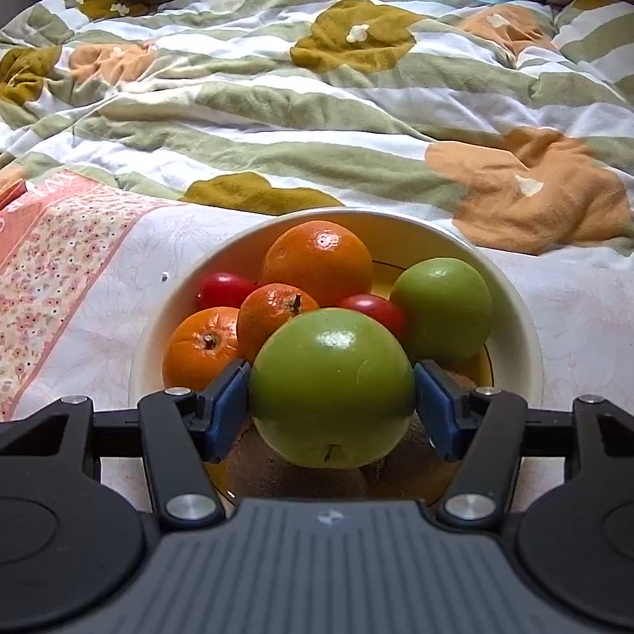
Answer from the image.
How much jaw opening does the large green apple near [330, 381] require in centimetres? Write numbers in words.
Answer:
Five centimetres.
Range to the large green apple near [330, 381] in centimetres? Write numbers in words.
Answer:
Twelve centimetres.
